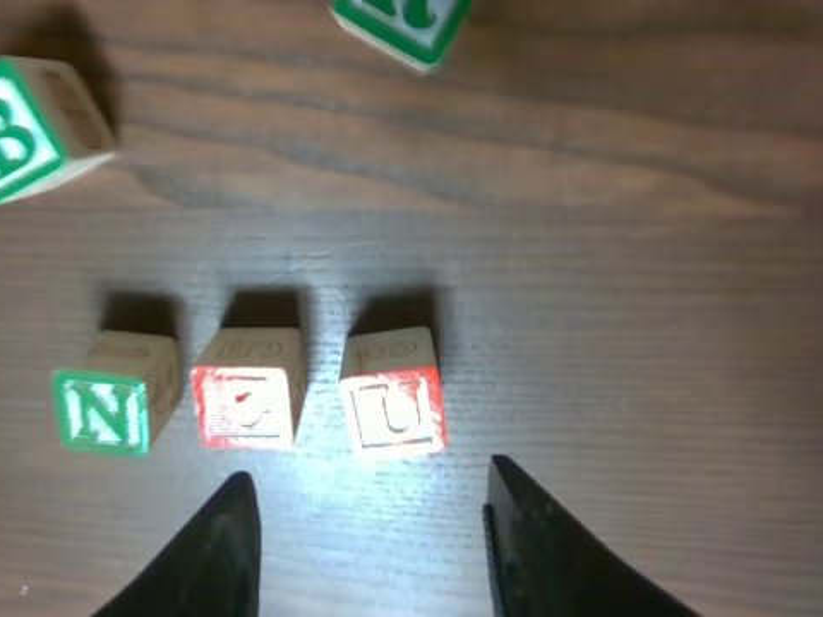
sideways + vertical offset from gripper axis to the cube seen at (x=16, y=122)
9.1 cm left, 5.5 cm up.
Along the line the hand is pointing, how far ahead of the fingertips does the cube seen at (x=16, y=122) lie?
Roughly 8.1 cm.
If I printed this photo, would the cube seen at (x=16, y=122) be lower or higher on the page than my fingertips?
Higher.
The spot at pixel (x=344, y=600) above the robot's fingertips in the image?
No.
